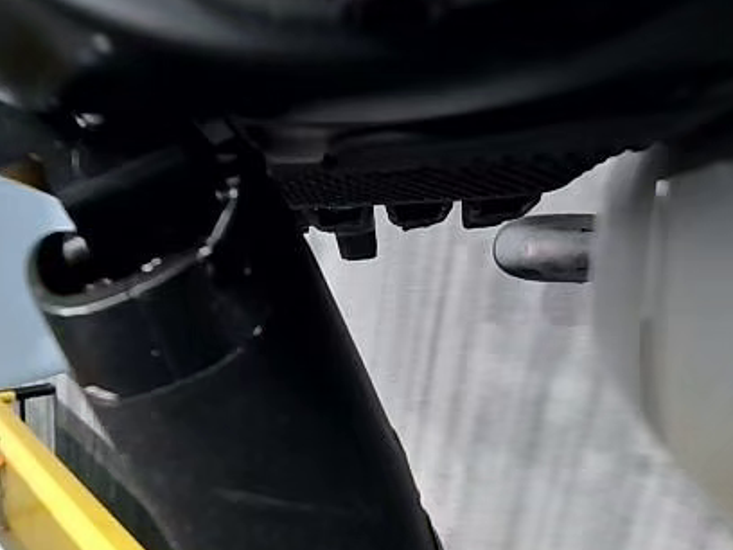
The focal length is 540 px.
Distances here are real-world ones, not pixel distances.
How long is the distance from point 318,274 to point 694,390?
113mm

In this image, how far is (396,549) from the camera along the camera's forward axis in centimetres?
8.6

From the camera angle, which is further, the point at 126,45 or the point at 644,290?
the point at 644,290

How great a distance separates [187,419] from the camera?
0.07m

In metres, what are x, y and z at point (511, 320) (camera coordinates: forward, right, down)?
(0.629, 0.167, 0.054)

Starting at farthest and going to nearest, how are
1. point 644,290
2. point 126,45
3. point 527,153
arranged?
point 644,290
point 527,153
point 126,45

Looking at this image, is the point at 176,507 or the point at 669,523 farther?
the point at 669,523

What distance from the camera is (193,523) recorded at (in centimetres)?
7.6

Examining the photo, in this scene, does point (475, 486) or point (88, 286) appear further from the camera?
point (475, 486)

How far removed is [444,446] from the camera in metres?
0.69

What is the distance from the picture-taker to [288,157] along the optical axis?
0.07 metres

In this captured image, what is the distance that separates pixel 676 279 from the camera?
135mm

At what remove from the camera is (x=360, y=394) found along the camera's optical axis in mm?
81

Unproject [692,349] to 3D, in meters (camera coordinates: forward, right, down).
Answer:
(0.136, 0.081, 0.019)

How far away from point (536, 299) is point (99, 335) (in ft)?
1.93

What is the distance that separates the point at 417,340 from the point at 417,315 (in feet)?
0.11

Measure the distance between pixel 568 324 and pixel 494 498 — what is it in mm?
236

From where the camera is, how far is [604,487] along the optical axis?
558 mm

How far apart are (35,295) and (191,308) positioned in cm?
1.9

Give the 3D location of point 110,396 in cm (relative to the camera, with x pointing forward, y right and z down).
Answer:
(6.7, -3.3, 1.5)

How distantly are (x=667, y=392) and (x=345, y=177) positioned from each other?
0.12m

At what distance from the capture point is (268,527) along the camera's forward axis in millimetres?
77

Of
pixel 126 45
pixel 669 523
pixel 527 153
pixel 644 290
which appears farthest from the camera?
pixel 669 523
